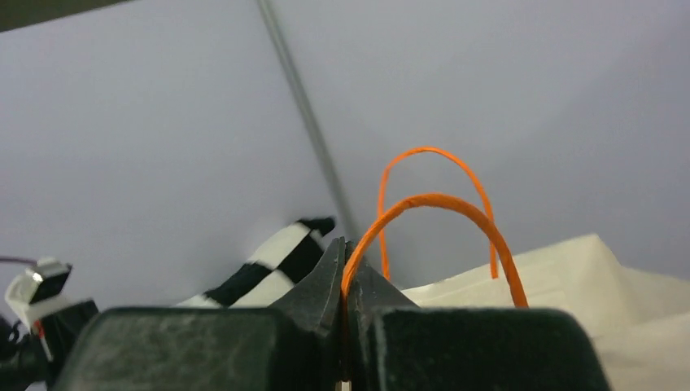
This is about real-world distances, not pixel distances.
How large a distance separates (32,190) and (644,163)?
1.07 m

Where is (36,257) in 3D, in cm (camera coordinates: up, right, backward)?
(-11.8, -64.4, -71.8)

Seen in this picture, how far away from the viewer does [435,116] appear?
2.320 feet

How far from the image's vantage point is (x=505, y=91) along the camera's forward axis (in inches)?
22.87

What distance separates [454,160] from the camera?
69.4 centimetres

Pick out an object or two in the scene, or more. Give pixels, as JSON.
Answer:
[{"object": "paper bag", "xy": [569, 278]}]

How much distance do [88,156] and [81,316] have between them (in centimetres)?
45.6

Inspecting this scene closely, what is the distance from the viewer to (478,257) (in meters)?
0.79

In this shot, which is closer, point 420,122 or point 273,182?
point 420,122

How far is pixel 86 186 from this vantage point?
2.448 feet

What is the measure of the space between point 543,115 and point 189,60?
0.75 metres

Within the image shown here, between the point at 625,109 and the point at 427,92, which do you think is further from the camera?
the point at 427,92

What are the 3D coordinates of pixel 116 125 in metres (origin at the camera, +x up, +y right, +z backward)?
(0.160, -0.504, -0.759)

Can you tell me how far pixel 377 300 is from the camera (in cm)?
8.0

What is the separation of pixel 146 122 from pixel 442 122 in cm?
65.0

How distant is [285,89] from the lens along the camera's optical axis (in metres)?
0.96

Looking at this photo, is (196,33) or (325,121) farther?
(325,121)

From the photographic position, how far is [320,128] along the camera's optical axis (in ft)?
3.39
